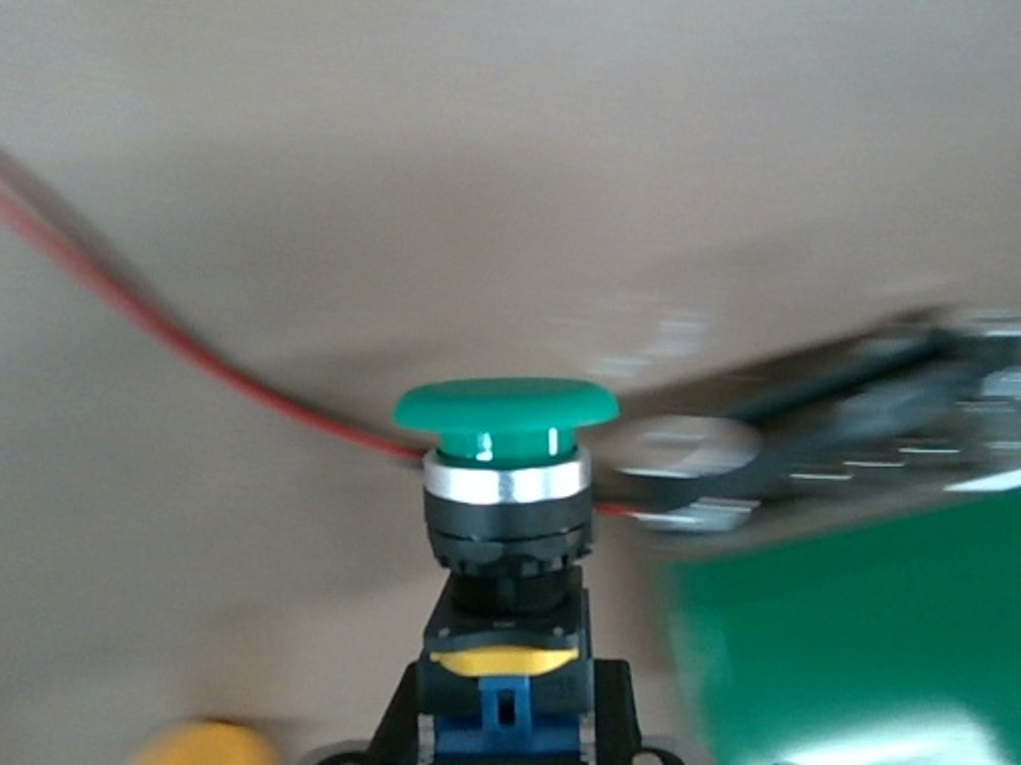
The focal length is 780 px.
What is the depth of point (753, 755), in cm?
22.7
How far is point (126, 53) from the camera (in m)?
0.197
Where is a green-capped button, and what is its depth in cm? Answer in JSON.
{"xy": [495, 422], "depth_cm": 11.4}
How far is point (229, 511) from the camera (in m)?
0.251
